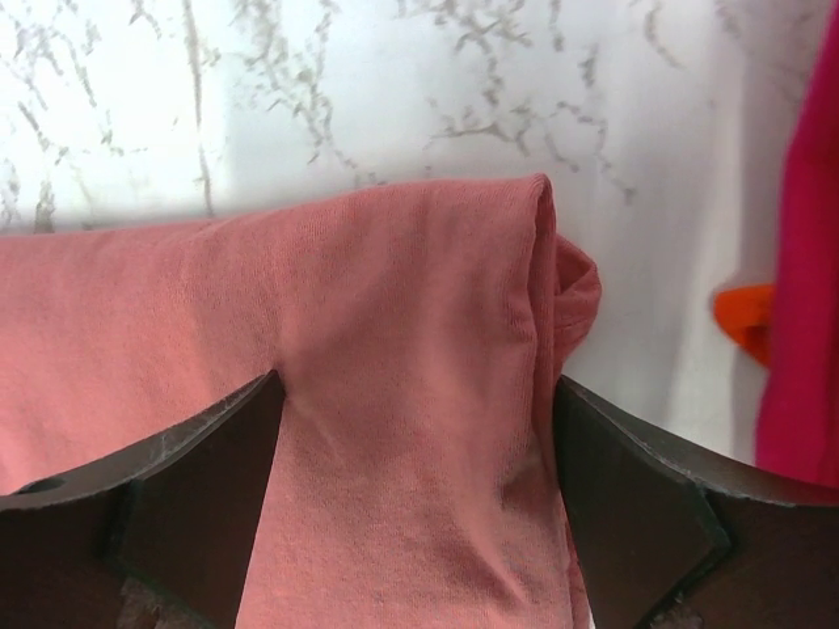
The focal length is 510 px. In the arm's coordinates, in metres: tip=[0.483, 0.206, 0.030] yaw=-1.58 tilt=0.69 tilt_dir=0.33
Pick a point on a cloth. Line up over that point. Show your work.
Cloth: at (417, 313)
Going straight down, the gripper lands at: (410, 387)
Error right in the picture ≈ 0.005 m
Error up in the picture ≈ 0.024 m
Picture right, in the arm's axes = (cos(yaw), sin(yaw)) = (cos(-1.58), sin(-1.58)) = (-0.009, -1.000)
Picture up, in the arm's axes = (-sin(yaw), cos(yaw)) = (1.000, -0.009)
Move = error right × picture right + error up × picture up = 0.005 × (-0.009, -1.000) + 0.024 × (1.000, -0.009) = (0.024, -0.005) m
Target = tip + move = (0.483, 0.206) + (0.024, -0.005) = (0.507, 0.201) m
Length of the move = √(0.024² + (-0.005)²) = 0.025 m
Lined up before the move (within 0.02 m)? 0.025 ≥ 0.02, so no
